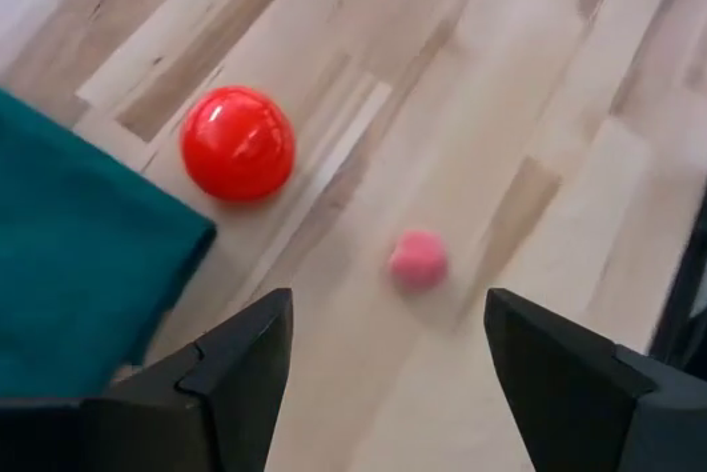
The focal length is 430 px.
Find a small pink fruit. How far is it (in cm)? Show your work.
Position in the image: (418, 259)
Edge pixels: (418, 230), (418, 294)
Size in the image = 294 - 230 = 64 px
Actual size: about 4.0 cm
Distance from the camera = focal length * actual size / size in the image = 430 * 4.0 / 64 = 26.9 cm
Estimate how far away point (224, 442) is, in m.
0.06
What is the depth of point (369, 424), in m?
0.25
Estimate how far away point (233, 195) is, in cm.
21.0
